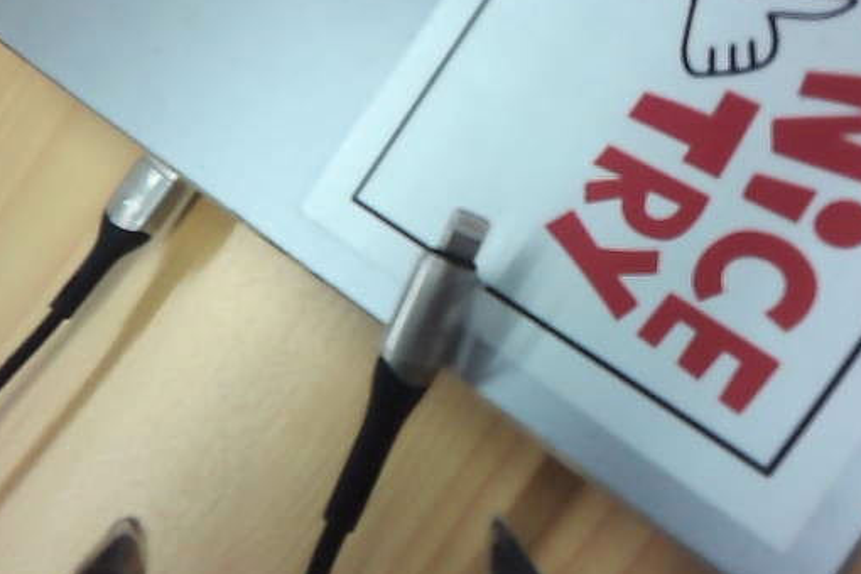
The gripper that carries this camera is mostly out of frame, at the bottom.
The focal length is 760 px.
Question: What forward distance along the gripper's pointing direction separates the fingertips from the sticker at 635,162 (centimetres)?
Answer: 4 centimetres

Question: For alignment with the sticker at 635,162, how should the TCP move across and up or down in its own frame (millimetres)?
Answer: Right by 47 millimetres, then up by 35 millimetres

